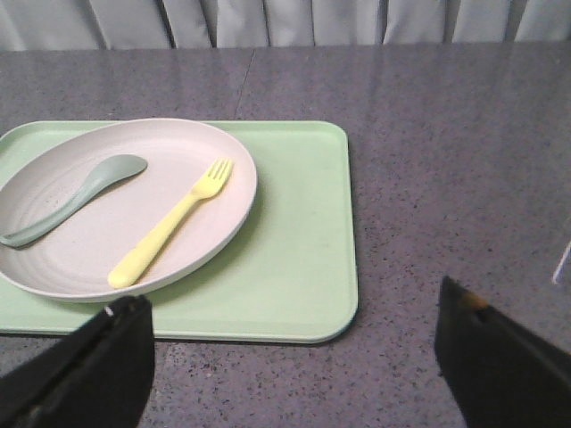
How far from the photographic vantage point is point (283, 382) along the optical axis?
0.277m

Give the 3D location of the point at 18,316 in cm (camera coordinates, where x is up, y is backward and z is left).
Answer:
(-8.1, -32.1, 19.1)

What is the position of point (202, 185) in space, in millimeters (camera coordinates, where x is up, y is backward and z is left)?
(18, -412, 75)

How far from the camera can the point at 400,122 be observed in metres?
0.491

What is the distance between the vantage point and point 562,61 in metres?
0.581

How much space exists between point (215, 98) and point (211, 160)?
0.149 meters

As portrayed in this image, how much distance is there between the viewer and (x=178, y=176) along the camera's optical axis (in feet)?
1.404

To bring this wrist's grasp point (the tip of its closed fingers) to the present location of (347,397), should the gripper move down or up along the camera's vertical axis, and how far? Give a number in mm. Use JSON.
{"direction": "down", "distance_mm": 86}

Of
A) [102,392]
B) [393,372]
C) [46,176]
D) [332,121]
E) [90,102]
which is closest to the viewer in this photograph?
[102,392]

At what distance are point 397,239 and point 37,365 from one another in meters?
0.313

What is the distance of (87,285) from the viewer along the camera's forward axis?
0.337 metres

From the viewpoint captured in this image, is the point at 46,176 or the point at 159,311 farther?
the point at 46,176

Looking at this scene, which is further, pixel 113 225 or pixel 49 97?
pixel 49 97

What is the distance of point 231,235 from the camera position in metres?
0.338

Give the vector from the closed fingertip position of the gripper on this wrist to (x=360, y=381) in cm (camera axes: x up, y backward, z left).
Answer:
(-7.9, -15.9, -4.6)

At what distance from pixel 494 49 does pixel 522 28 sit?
56 millimetres

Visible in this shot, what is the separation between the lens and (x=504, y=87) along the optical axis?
1.758ft

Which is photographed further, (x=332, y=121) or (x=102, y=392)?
(x=332, y=121)

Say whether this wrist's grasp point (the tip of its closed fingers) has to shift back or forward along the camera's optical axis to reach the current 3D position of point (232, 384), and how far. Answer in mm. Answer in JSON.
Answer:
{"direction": "forward", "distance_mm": 161}

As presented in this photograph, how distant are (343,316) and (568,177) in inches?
10.37

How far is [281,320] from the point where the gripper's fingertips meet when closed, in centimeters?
19.7

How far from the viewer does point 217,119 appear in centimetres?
51.6

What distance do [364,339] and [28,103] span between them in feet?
1.691

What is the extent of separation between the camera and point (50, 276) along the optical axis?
343 millimetres

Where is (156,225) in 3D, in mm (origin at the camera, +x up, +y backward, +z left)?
(-19, -380, 109)

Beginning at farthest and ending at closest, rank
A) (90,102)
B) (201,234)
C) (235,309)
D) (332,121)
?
(90,102) → (332,121) → (201,234) → (235,309)

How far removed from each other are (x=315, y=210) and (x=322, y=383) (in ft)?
0.505
